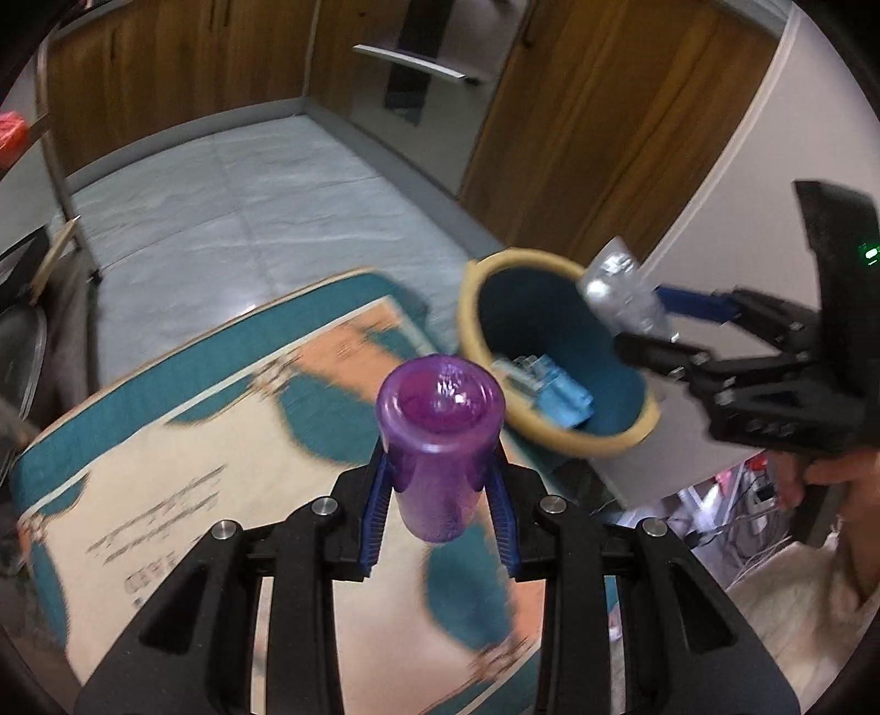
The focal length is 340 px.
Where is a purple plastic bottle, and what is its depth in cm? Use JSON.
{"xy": [439, 440], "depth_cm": 8.8}
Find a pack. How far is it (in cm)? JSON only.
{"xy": [625, 294], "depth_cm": 16.3}
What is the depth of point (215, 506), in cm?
19.7
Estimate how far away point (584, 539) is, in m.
0.064
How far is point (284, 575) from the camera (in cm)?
5.4
